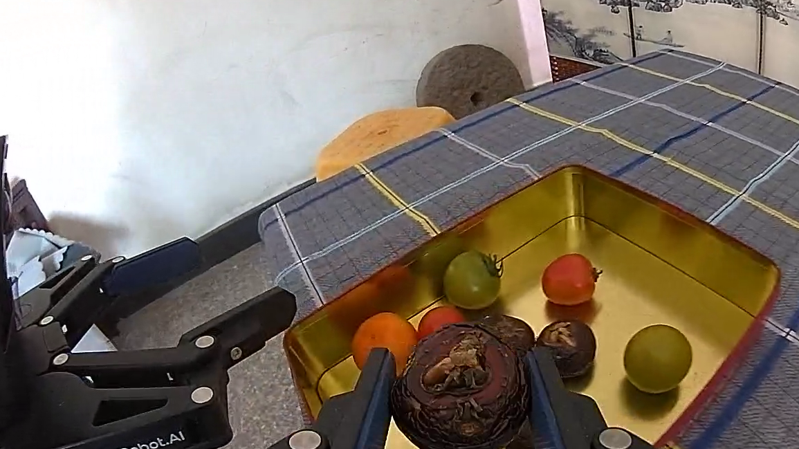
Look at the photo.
(1) Width of the green tomato at column 470, row 281 please. In cm, please.
Solution: 3.6
(2) how far the brown fruit at column 459, row 400 from the green tomato at column 470, row 281
In cm, please.
Solution: 16.2
